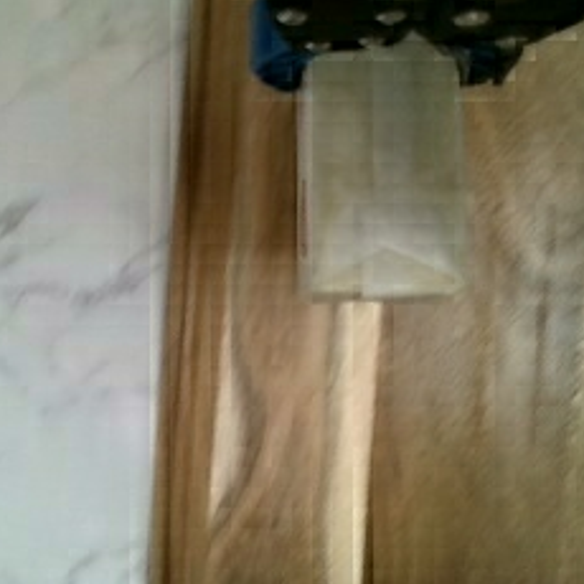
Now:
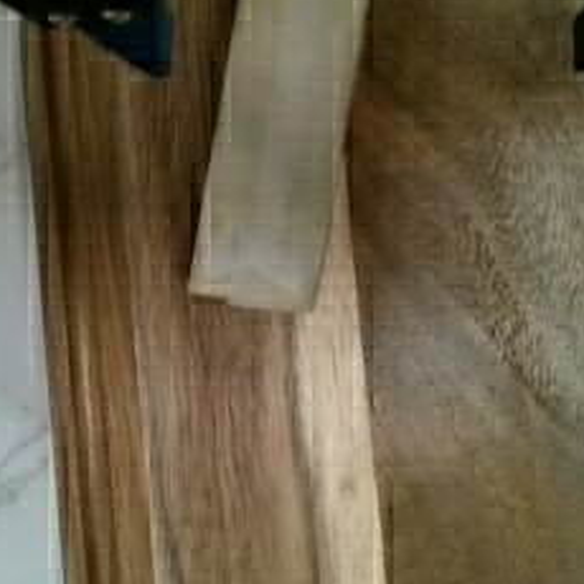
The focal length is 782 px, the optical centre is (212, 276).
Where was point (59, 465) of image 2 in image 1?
[172, 261]
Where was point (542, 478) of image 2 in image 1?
[499, 308]
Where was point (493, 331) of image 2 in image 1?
[484, 205]
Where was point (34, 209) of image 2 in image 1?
[181, 85]
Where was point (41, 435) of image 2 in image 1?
[161, 243]
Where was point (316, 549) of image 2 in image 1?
[337, 336]
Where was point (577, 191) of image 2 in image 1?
[559, 116]
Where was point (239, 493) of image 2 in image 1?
[292, 293]
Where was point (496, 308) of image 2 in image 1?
[489, 189]
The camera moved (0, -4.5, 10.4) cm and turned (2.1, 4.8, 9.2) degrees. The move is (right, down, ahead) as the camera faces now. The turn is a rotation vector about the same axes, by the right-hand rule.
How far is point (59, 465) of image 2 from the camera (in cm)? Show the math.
In image 1: (172, 261)
Lens distortion: small
Corrected for the turn = (172, 261) rotated by (-2.1, -4.8, -9.2) degrees = (107, 301)
Shift in y = 301 - 465 = -164 px
Pixels from centre = 301 - 276 = 25 px
Depth = (focal length · move down - pixels from centre · move ahead) / shift = (782 · (-4.5) - 25 · 10.4) / (-164) = (-3519 - 260) / (-164) = -3779 / (-164) = 23.0 cm
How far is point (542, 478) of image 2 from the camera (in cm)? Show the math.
In image 1: (499, 308)
Lens distortion: small
Corrected for the turn = (499, 308) rotated by (-2.1, -4.8, -9.2) degrees = (431, 295)
Shift in y = 295 - 478 = -183 px
Pixels from centre = 295 - 276 = 19 px
Depth = (focal length · move down - pixels from centre · move ahead) / shift = (782 · (-4.5) - 19 · 10.4) / (-183) = (-3519 - 197.6) / (-183) = -3716.6 / (-183) = 20.3 cm
